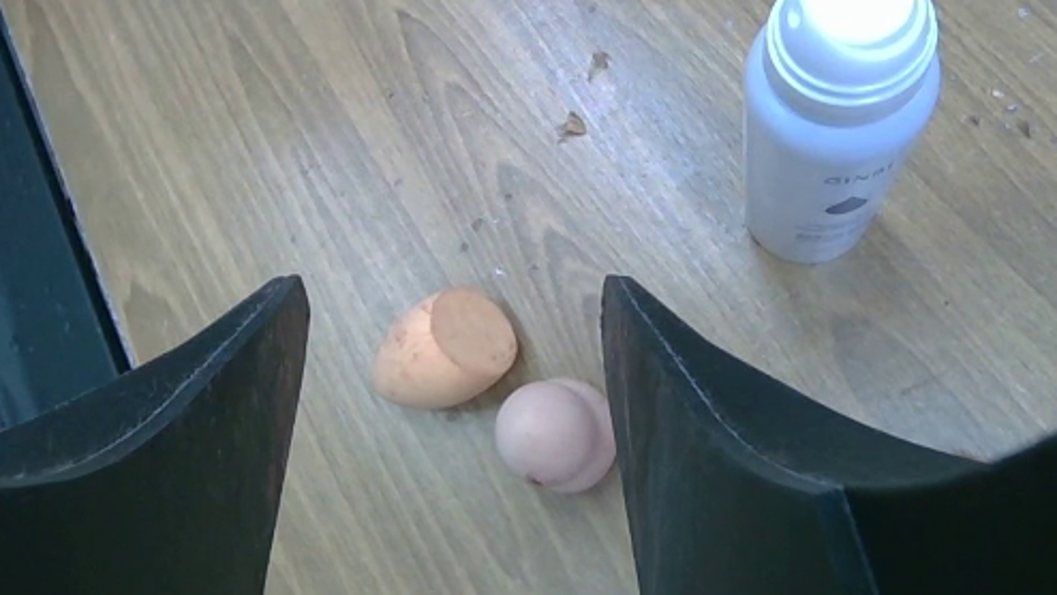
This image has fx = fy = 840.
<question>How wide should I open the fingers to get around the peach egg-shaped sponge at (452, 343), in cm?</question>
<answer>3.8 centimeters</answer>
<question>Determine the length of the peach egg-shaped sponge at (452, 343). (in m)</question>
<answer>0.053 meters</answer>
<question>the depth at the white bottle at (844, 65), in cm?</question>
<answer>16.7 centimeters</answer>
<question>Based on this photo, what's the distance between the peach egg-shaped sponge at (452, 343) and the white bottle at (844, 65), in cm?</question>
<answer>17.0 centimeters</answer>
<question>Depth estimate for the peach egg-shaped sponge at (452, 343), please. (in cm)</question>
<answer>29.3 centimeters</answer>
